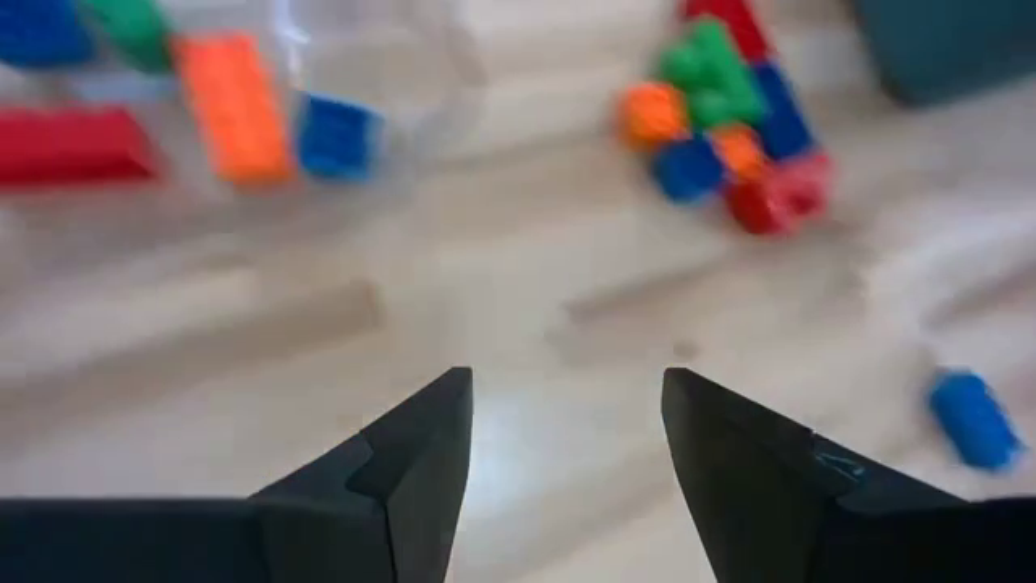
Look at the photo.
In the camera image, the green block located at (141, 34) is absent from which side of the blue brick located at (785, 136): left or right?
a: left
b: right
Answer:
b: right
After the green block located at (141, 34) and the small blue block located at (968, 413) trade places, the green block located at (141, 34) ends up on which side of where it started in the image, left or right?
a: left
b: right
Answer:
b: right
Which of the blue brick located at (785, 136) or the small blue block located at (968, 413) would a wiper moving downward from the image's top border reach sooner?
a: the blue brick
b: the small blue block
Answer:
a: the blue brick
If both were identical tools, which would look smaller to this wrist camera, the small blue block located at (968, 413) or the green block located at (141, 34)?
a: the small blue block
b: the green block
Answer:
a: the small blue block
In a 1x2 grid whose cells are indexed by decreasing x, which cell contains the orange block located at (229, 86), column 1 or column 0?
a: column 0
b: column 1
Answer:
b: column 1
